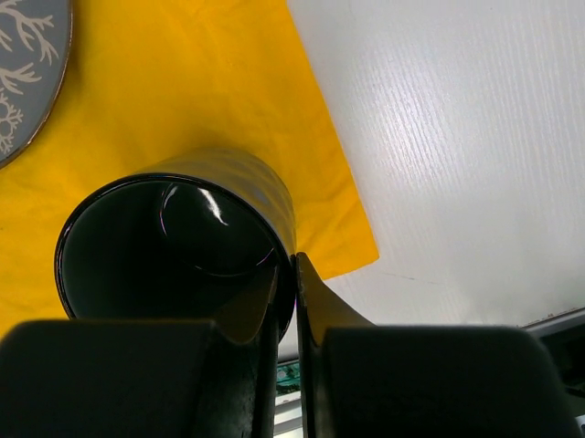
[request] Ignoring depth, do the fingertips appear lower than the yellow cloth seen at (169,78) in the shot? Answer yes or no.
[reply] yes
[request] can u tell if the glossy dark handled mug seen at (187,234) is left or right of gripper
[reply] left
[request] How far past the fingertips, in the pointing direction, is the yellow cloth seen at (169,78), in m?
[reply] approximately 0.110 m
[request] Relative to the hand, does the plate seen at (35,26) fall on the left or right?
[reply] left
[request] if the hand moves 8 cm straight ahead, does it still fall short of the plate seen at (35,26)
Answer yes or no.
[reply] yes
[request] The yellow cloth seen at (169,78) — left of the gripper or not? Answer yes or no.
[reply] yes
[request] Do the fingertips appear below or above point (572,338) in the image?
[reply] above
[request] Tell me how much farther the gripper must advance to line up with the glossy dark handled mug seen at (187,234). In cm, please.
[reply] approximately 3.8 cm
